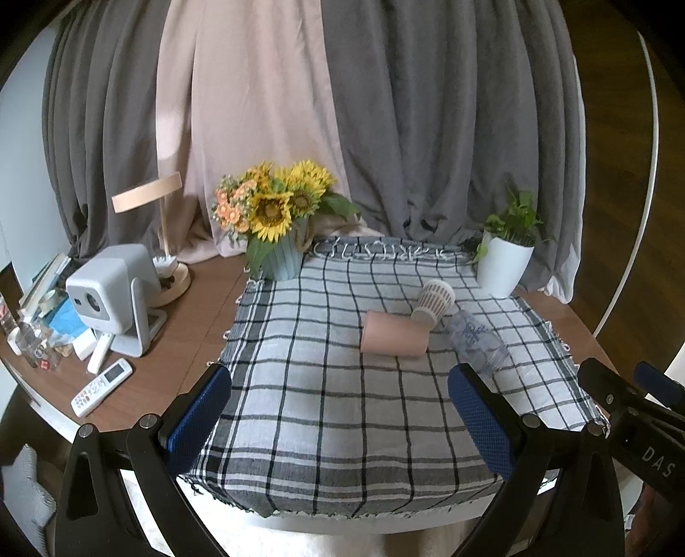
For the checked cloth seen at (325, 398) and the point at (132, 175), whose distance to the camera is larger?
The point at (132, 175)

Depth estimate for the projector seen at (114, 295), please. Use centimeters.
32 cm

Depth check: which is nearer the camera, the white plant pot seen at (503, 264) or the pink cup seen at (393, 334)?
The pink cup

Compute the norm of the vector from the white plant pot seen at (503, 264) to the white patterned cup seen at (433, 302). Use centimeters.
24 cm

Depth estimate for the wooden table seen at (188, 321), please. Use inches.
20 in

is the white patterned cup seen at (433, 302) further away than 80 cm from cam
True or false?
False

